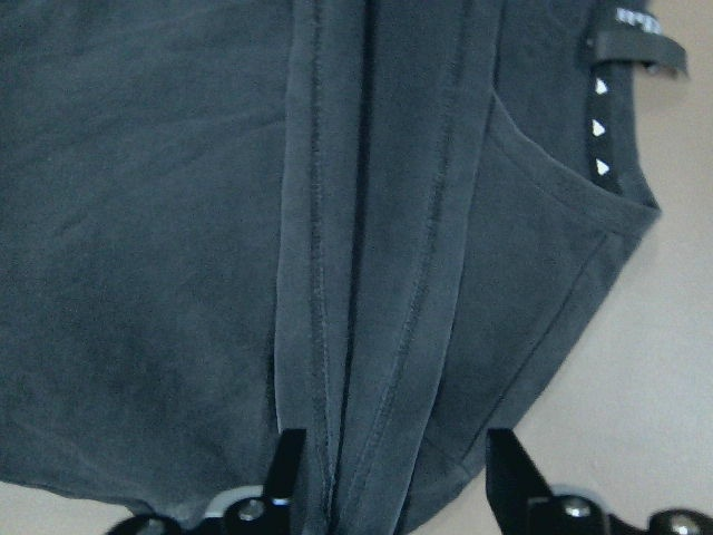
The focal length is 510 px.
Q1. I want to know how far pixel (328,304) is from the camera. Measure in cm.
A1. 25.4

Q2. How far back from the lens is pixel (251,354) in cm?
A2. 25.9

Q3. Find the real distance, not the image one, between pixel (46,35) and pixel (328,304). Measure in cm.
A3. 21.8

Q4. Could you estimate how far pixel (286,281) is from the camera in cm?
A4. 26.0

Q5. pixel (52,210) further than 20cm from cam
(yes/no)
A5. Yes.

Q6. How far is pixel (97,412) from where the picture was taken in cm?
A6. 25.3

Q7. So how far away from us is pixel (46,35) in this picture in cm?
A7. 28.4

